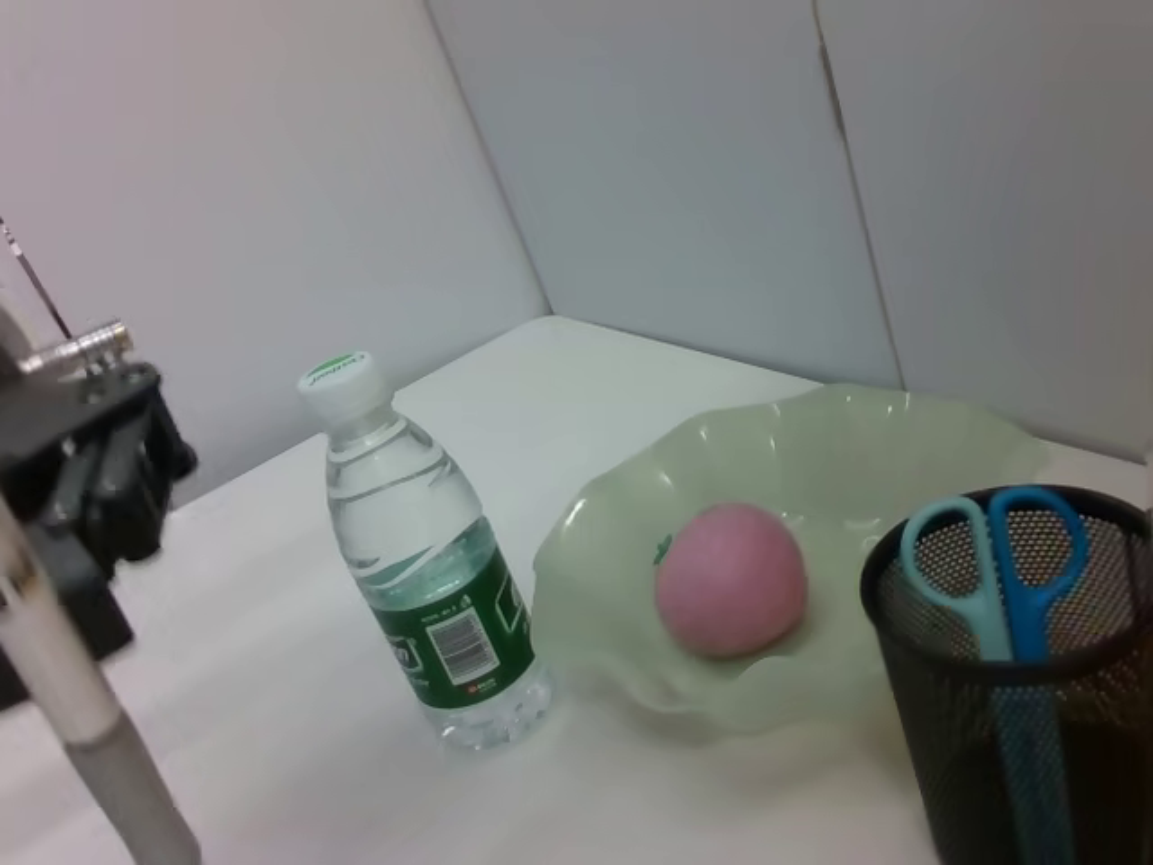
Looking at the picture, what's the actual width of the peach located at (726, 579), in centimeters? Approximately 6.4 cm.
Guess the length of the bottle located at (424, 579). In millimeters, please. Approximately 181 mm.
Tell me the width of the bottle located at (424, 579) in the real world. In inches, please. Approximately 2.3 in.
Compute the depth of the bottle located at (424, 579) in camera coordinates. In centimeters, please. Approximately 43.4 cm.
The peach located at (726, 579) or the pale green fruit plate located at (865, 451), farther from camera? The pale green fruit plate.
